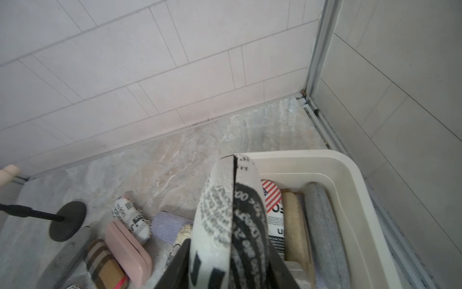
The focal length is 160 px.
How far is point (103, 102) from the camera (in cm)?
48.1
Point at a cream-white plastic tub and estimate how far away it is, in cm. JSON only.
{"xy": [291, 167], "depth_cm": 29.8}
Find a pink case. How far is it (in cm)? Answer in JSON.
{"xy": [127, 250], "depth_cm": 38.6}
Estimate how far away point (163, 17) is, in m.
0.365
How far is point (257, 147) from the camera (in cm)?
50.8
